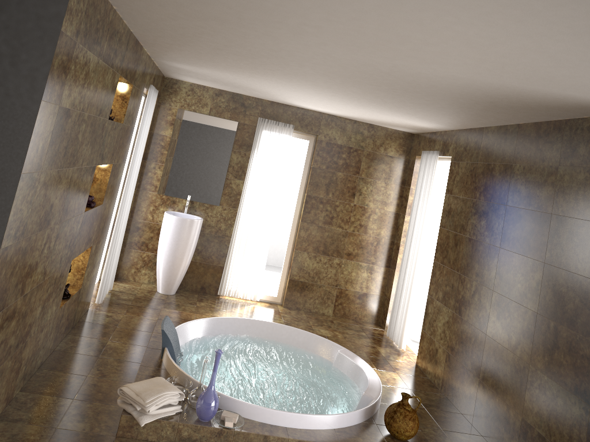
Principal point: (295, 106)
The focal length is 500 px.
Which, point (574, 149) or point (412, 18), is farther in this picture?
point (574, 149)

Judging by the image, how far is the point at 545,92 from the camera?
310 centimetres

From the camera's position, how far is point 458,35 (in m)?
2.38

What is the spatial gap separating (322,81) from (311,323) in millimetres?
3118

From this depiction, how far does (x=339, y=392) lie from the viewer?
392cm

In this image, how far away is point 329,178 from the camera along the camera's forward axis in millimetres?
6438

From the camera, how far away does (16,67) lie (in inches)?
94.3

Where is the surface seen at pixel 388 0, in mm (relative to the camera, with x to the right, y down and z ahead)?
(397, -454, 2123)

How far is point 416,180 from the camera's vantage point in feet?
21.0

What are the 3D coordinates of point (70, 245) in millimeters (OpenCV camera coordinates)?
(-1598, 987, 3536)

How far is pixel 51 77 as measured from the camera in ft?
8.06

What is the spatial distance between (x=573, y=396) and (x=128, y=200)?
425cm

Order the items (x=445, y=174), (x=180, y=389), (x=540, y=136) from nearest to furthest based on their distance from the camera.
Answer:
(x=180, y=389) < (x=540, y=136) < (x=445, y=174)

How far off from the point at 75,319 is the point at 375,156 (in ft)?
12.8

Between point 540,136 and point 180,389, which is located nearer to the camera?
point 180,389

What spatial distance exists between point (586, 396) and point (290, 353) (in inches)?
94.6

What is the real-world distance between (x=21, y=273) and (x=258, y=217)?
148 inches

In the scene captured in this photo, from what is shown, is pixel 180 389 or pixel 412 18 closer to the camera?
pixel 412 18

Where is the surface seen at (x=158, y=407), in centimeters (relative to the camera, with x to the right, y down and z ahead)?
(-80, 176, 290)

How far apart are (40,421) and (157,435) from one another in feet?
2.20

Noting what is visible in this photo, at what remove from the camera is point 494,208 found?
4.40m

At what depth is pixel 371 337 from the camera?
5751 millimetres

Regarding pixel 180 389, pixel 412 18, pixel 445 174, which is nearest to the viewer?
pixel 412 18
